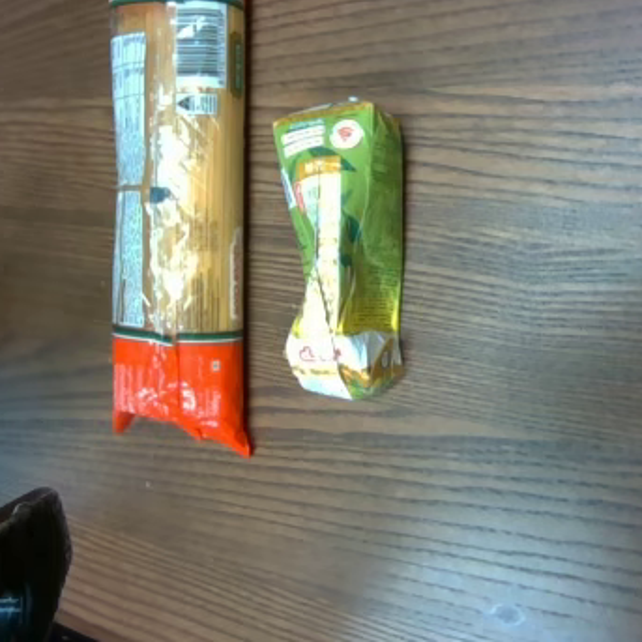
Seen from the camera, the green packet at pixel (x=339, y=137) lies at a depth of 11 in.
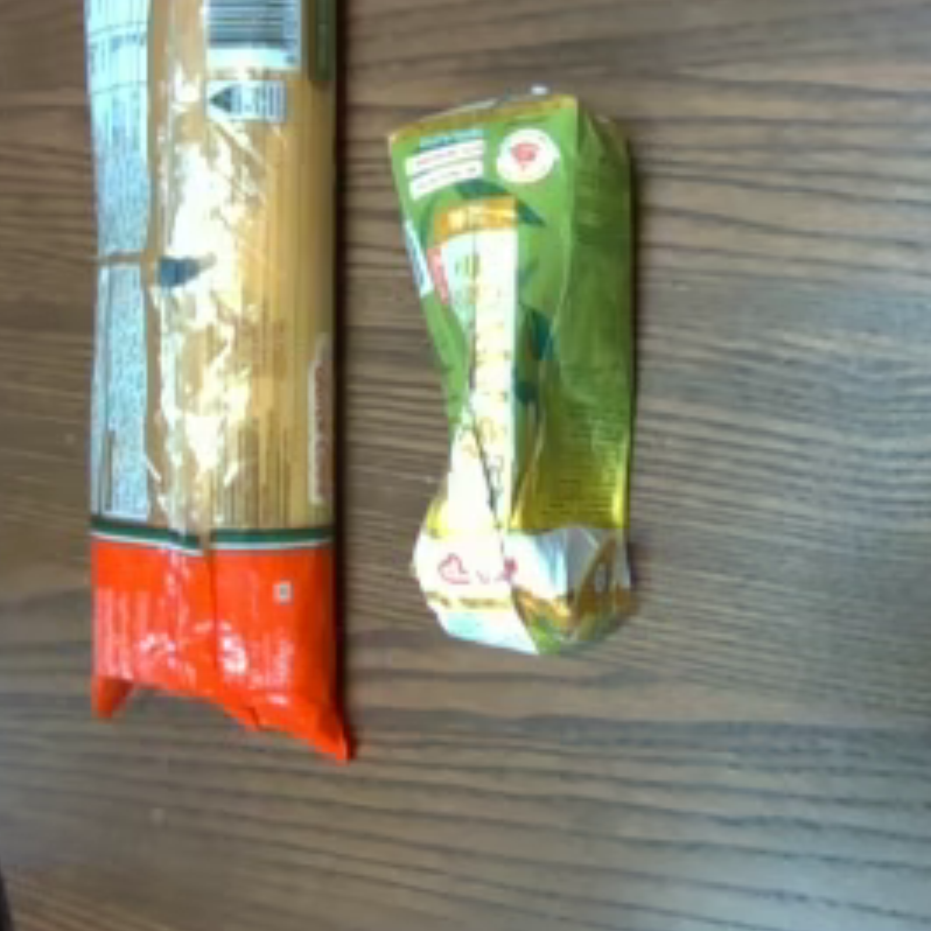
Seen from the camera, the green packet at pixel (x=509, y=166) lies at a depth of 11 in.
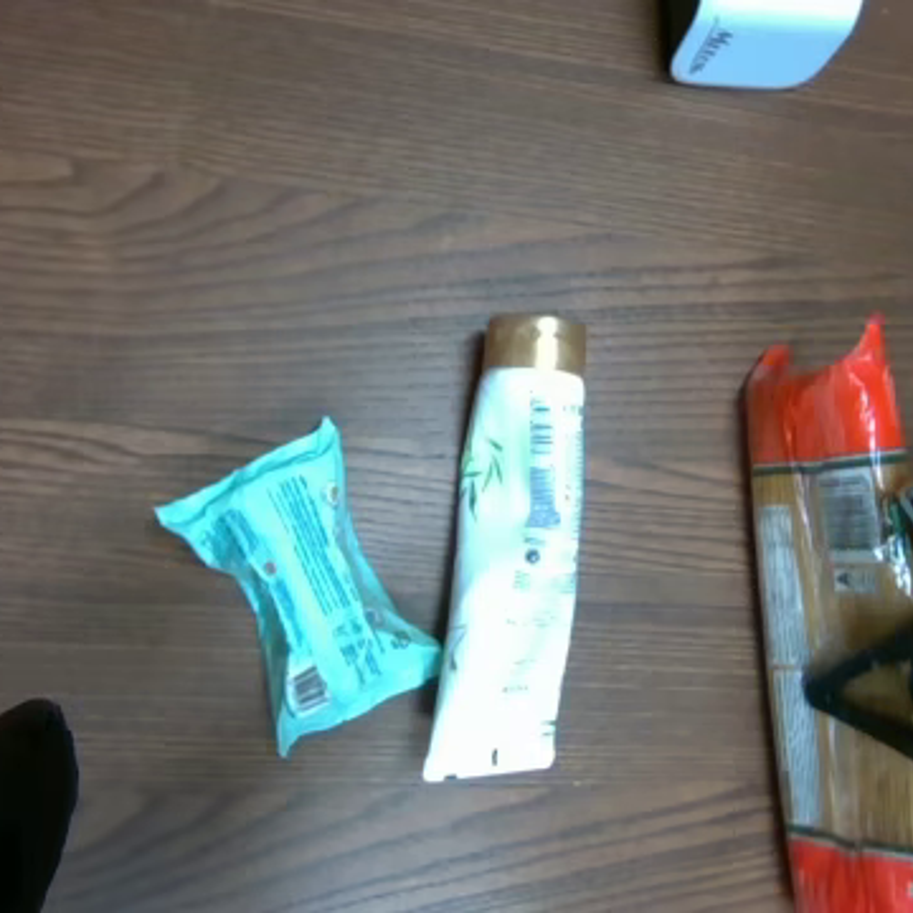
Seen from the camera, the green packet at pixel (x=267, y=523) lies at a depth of 14 in.
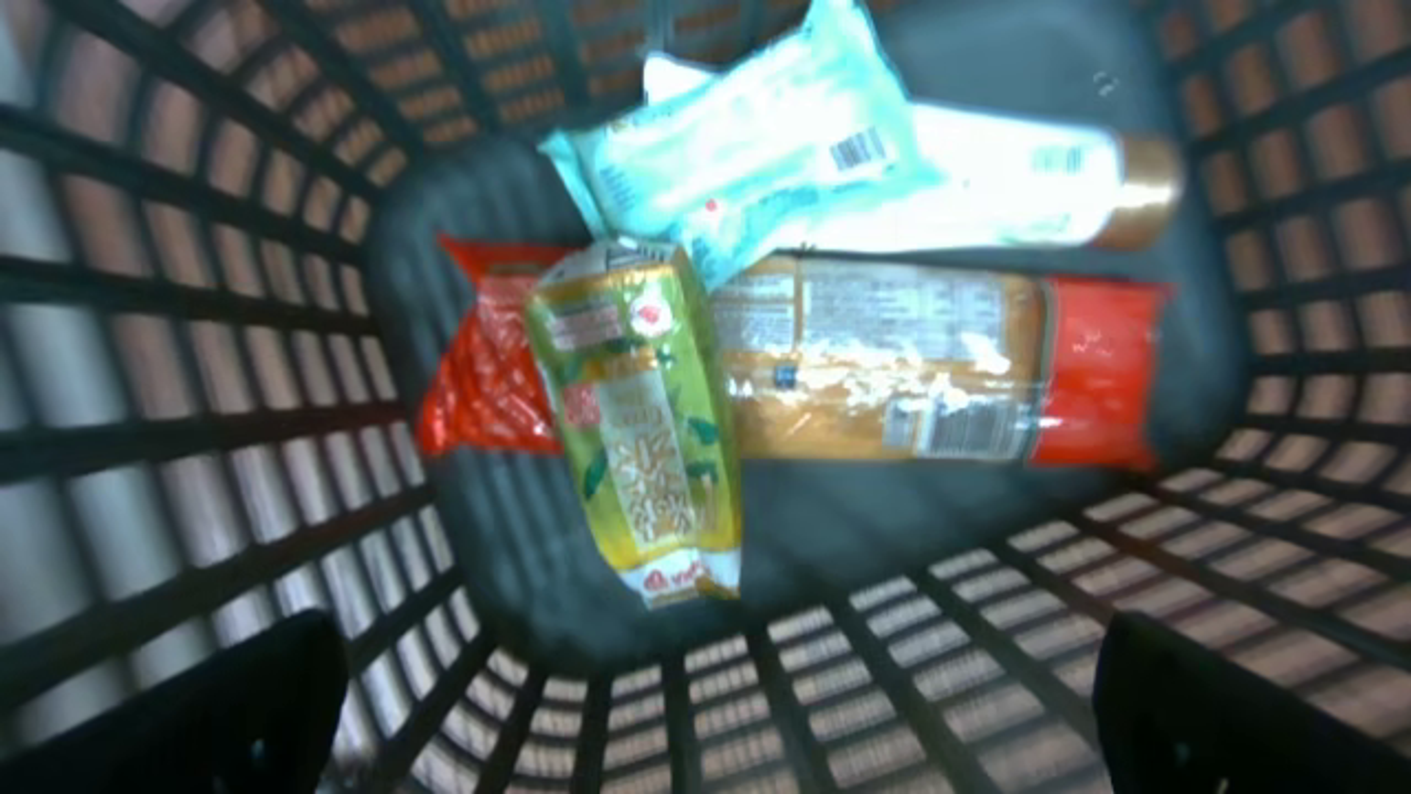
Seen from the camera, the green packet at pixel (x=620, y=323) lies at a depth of 9 in.
